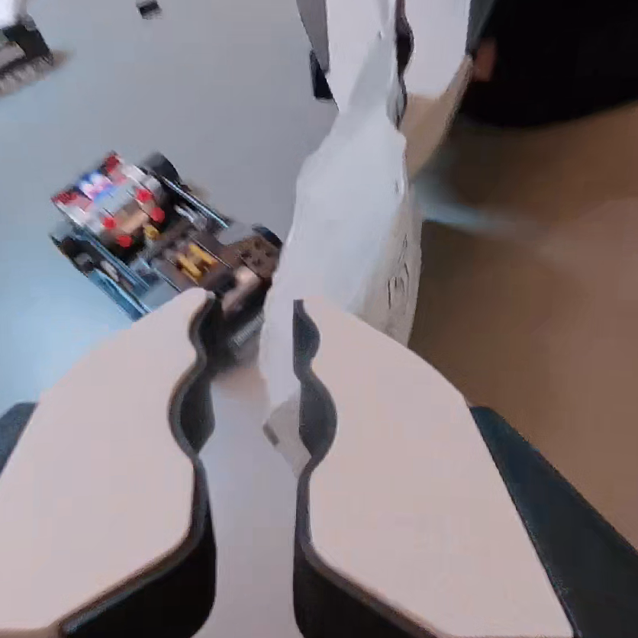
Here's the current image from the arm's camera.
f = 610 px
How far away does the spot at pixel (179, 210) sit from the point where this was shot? The depth is 34.2 centimeters.
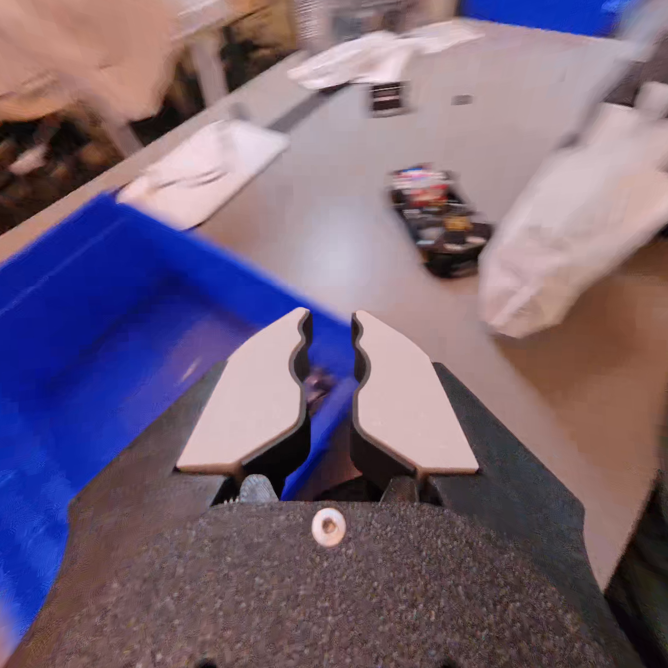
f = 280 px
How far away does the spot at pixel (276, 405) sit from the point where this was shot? The depth is 7.7 centimeters.
